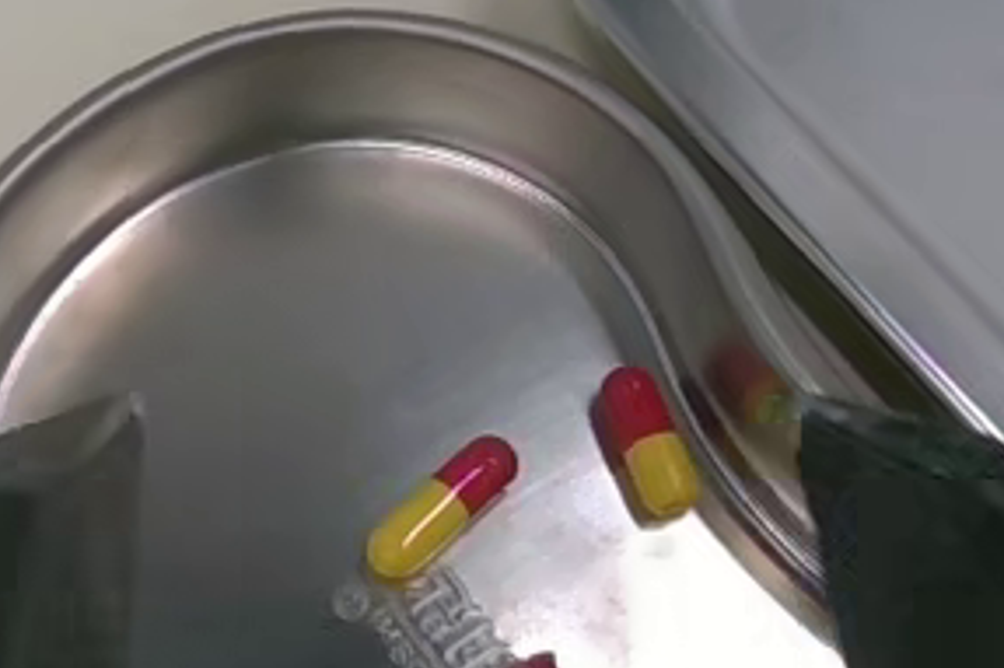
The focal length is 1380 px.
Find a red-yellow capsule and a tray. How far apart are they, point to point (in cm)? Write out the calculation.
Red-yellow capsule: at (474, 477), depth ≈ 18.0 cm
Tray: at (358, 243), depth ≈ 20.3 cm
Offset across the image ≈ 3.5 cm
Depth offset = 20.3 − 18.0 = 2.3 cm
Total distance = √(offset across the image² + depth offset²) = √(3.5² + 2.3²) = 4.2 cm
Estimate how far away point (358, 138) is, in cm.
20.9
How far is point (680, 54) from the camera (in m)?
0.191
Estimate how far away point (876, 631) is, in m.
0.091
